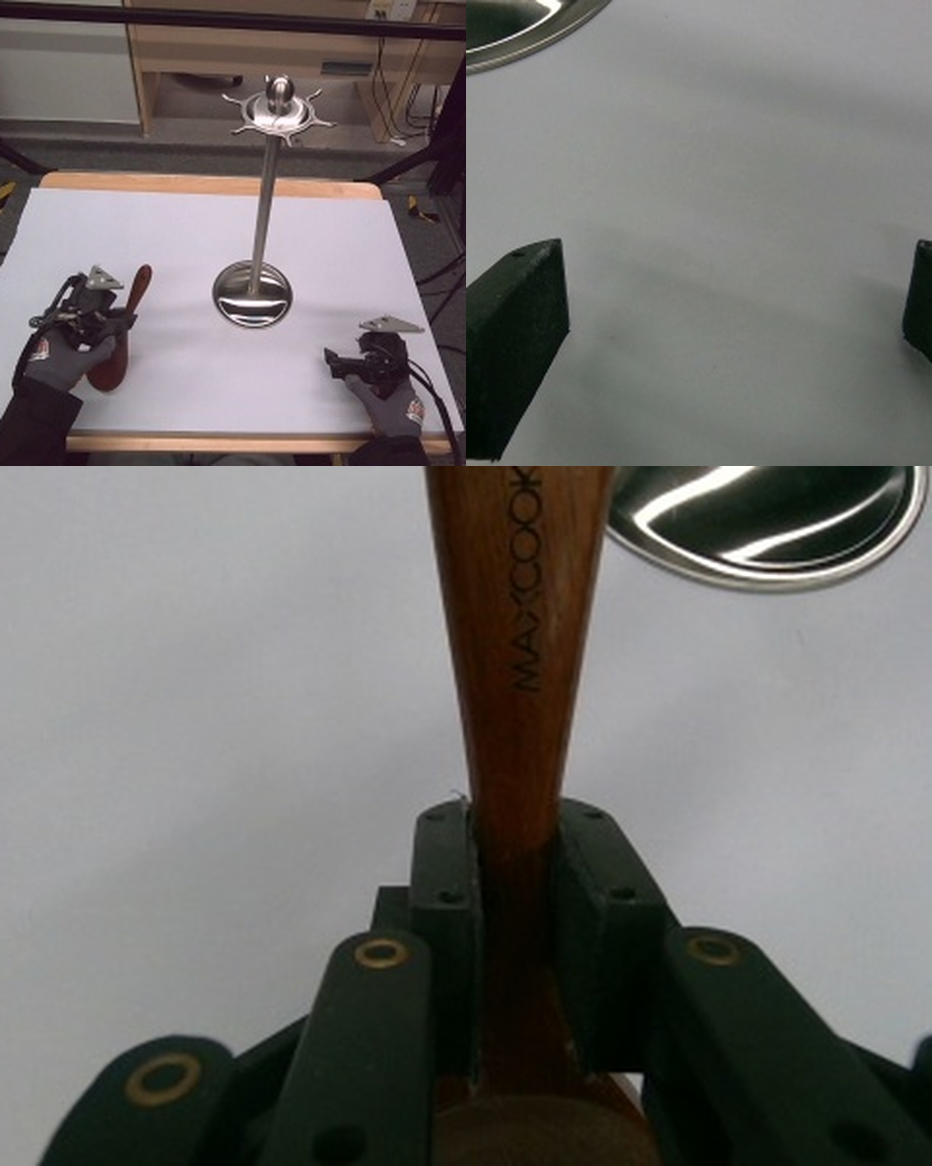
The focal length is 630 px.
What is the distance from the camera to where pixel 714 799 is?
0.657 ft

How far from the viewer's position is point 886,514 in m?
0.244

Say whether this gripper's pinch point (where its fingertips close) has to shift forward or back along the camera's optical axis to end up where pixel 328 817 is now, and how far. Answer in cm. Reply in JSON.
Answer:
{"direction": "forward", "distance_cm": 7.7}

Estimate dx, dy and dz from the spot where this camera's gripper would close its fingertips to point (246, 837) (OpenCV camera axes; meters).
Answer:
(-0.071, -0.001, 0.073)

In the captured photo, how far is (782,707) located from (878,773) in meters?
0.036

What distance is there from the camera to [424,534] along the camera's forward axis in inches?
9.12

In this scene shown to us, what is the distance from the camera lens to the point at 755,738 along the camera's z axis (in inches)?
8.23

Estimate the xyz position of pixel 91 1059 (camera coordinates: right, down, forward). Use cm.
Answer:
(-9.9, 6.5, 16.3)

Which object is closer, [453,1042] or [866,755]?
[453,1042]

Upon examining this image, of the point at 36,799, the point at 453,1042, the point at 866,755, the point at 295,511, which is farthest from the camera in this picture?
the point at 295,511

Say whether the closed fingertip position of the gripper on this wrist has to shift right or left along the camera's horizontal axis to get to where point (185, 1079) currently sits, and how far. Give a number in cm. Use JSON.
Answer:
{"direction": "left", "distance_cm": 3.0}

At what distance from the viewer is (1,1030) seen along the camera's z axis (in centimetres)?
16.4

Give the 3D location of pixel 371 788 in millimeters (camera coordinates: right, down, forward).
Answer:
(-29, -9, 194)

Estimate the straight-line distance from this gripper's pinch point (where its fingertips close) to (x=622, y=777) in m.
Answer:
0.100

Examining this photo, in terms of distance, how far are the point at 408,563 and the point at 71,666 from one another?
0.120 m

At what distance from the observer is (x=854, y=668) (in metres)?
0.221

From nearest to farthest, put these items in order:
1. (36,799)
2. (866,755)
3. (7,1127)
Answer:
(7,1127)
(36,799)
(866,755)

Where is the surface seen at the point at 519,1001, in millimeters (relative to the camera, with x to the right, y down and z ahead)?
(8, 27, 94)

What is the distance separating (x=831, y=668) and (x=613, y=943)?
0.634 ft

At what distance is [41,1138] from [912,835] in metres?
0.262

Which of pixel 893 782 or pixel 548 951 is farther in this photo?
pixel 893 782

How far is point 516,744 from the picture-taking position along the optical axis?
7.9 centimetres

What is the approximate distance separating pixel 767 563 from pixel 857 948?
137 mm

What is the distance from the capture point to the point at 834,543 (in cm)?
23.7

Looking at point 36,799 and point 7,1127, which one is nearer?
point 7,1127

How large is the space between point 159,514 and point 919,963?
0.960 feet

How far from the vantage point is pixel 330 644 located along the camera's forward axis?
0.212 metres
